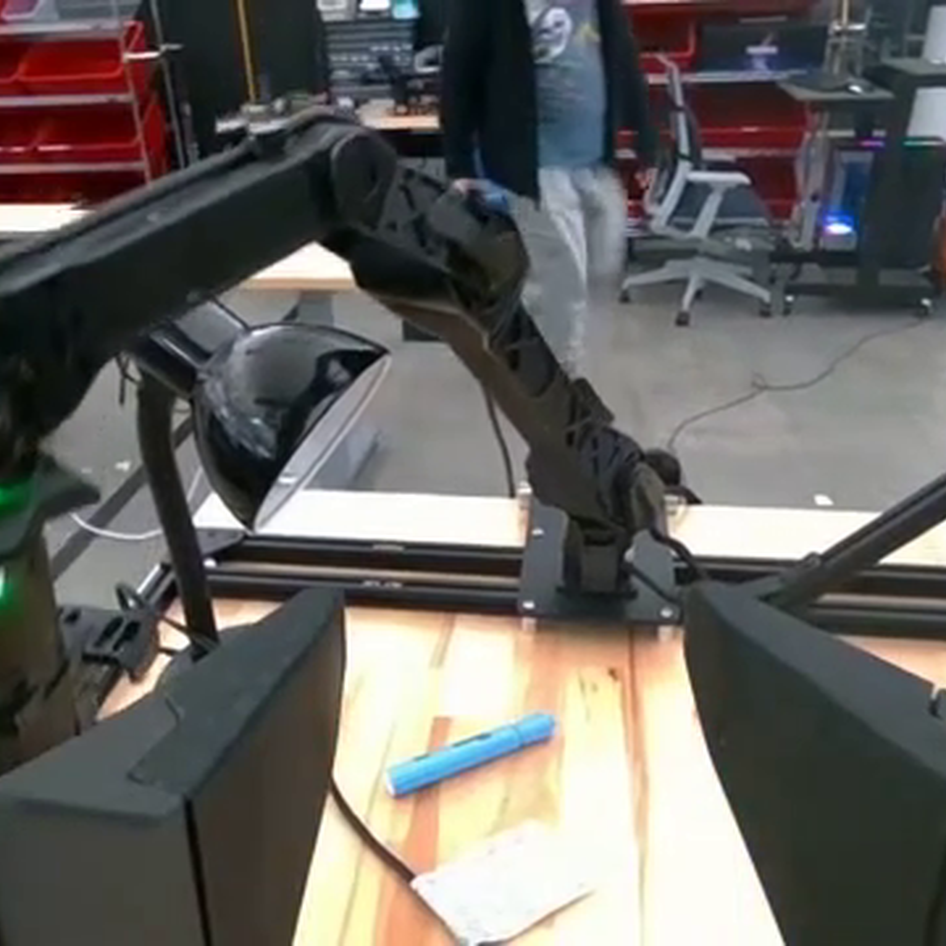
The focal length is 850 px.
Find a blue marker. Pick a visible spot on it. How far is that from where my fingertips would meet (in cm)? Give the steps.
Where the fingertips would meet: pixel (525, 629), depth ≈ 11.0 cm
Blue marker: pixel (524, 734), depth ≈ 57.2 cm
Ahead = object depth − fingertip depth = 57.2 − 11.0 = 46.2 cm
Right of the fingertips ≈ 4.2 cm
Down from the fingertips ≈ 15.1 cm
Total distance = √(ahead² + right² + down²) = √(46.2² + 4.2² + 15.1²) = 48.8 cm
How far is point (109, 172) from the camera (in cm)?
448.3
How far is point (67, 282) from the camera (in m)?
0.27
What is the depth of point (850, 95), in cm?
333.7
